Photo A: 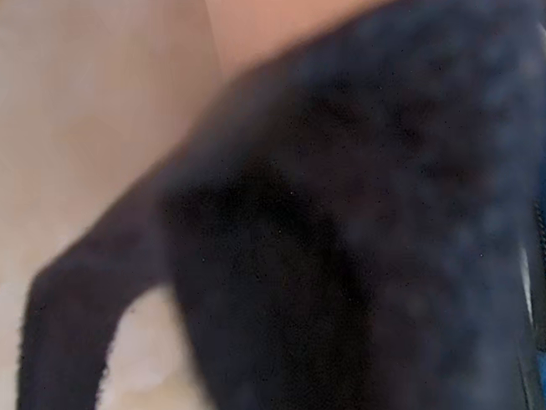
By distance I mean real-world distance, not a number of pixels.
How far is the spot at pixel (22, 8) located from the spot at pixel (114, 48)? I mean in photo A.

4.4 cm

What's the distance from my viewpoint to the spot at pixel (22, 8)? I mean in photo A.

29.8 cm

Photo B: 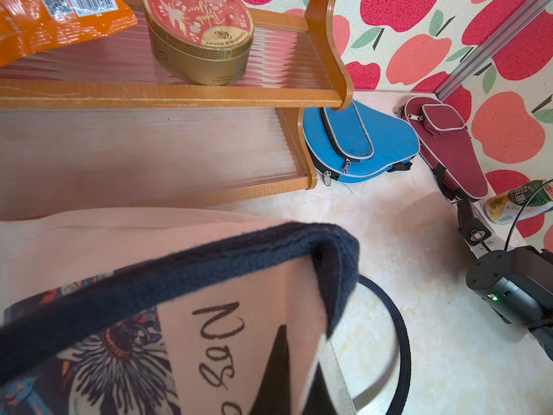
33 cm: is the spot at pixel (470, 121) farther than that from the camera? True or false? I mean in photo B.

True

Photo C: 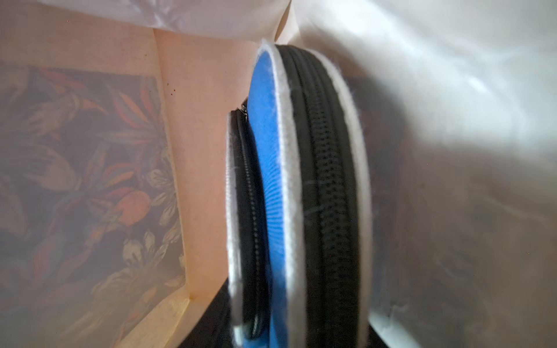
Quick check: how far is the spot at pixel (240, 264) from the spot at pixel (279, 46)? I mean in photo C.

6.7 cm

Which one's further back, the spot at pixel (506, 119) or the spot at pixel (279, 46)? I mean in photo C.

The spot at pixel (279, 46)

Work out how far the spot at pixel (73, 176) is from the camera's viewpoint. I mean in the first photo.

30.6 cm

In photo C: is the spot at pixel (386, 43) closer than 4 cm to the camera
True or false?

False

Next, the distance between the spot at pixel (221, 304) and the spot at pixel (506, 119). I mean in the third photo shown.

9.4 cm

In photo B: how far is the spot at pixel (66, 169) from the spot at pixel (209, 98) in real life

22.9 cm

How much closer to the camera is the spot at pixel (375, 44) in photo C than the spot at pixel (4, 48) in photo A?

24.2 cm

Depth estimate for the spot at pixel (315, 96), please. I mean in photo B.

27.1 cm

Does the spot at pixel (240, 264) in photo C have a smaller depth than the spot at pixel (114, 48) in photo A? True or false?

True

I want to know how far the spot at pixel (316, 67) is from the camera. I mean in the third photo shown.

6.2 cm

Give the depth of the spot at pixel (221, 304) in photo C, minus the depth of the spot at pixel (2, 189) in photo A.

-23.8 cm

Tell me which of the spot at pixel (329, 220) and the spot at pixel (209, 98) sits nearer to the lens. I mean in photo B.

The spot at pixel (209, 98)

